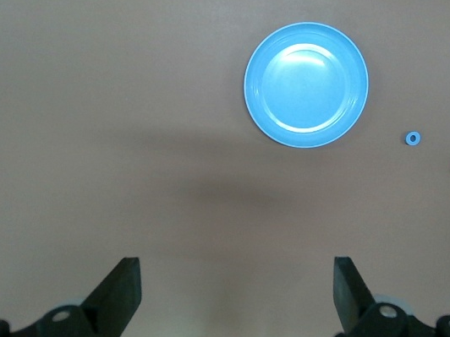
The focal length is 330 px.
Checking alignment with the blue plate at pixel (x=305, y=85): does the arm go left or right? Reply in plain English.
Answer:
The blue plate at pixel (x=305, y=85) is positioned to the gripper's right.
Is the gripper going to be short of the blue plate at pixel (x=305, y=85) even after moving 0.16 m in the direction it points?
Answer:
yes
